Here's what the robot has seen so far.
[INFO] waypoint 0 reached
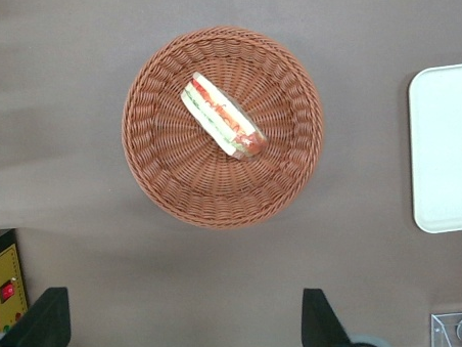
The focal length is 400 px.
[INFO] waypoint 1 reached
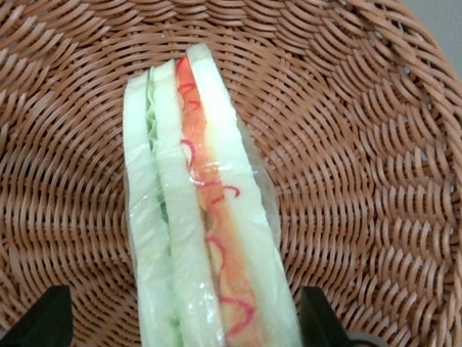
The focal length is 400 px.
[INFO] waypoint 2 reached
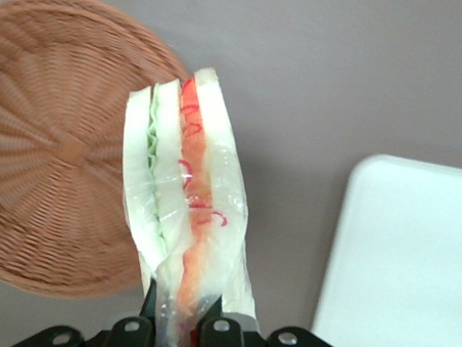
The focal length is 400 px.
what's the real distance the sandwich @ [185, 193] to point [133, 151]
3.4 centimeters

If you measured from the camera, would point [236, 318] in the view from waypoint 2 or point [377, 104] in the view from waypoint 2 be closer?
Point [236, 318] in the view from waypoint 2

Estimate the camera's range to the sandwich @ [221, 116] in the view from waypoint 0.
52.4 centimeters

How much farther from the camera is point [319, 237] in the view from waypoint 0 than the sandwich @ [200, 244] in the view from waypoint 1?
53.6 centimeters

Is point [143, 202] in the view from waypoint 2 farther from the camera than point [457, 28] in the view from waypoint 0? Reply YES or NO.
NO

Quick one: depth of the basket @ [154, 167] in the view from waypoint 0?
61.7 centimeters

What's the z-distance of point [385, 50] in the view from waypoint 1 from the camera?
18.3 centimeters

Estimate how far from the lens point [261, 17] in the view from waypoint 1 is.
20.4 centimeters

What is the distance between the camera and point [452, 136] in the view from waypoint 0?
63.7 centimeters

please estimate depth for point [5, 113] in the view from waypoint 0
62.2 centimeters

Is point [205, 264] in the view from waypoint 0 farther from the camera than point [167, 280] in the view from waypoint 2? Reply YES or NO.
YES

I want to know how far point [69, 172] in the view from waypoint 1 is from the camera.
22.2 centimeters

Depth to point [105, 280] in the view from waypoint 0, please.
67.7 centimeters

